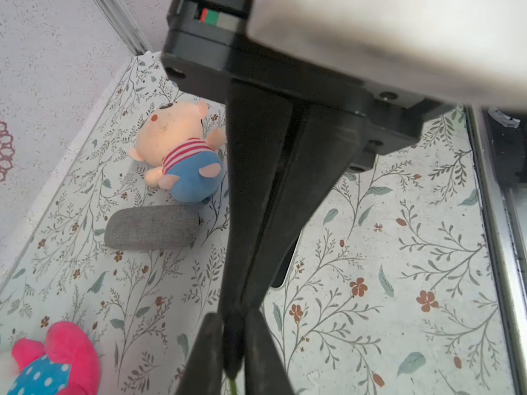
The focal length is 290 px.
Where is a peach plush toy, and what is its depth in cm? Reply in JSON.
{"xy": [173, 145], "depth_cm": 42.5}
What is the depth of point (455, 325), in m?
0.267
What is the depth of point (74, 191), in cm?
57.1
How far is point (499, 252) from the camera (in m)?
0.289
